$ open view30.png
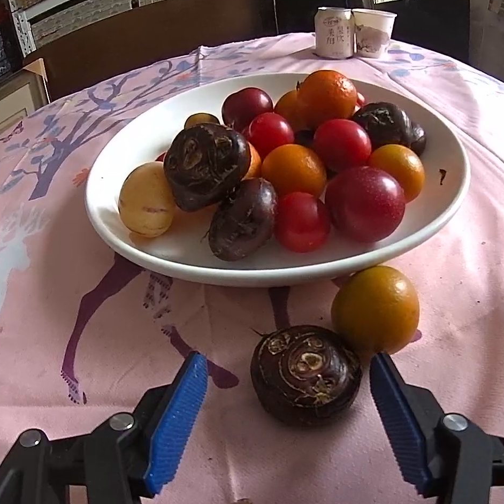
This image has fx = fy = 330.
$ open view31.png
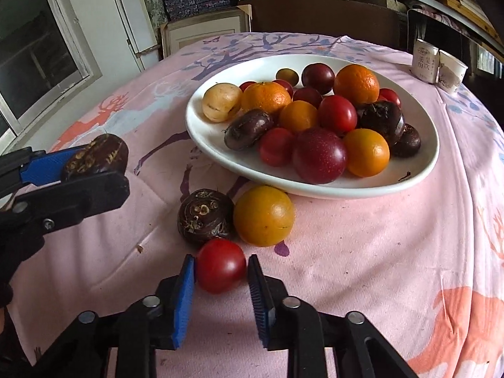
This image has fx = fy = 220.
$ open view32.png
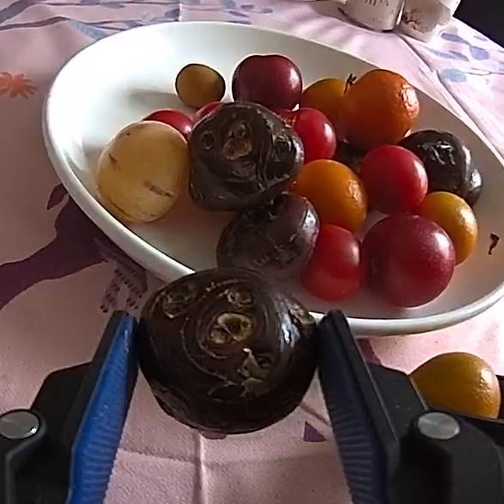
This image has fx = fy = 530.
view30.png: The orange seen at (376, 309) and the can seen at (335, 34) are 49.9 centimeters apart.
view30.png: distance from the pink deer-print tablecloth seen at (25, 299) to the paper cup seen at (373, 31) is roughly 57.3 centimeters
